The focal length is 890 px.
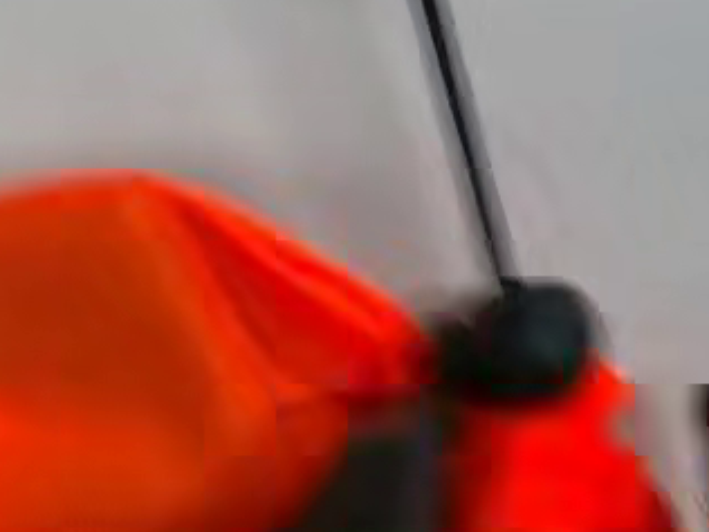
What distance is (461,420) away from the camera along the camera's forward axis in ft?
0.328

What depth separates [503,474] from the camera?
0.098 meters

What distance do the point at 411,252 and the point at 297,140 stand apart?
25mm

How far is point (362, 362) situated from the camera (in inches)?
4.56

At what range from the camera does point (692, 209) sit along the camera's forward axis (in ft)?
0.405

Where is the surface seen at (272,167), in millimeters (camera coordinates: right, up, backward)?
(-11, 13, -124)

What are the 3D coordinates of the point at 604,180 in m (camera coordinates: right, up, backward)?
(0.036, 0.012, -0.125)

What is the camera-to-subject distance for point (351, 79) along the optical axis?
135mm

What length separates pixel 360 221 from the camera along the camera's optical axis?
11.9 centimetres

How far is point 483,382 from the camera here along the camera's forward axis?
99 mm

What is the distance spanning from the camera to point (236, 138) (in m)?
0.128

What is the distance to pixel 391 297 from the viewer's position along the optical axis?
0.364ft

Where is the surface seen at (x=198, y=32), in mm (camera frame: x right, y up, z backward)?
(-23, 35, -141)
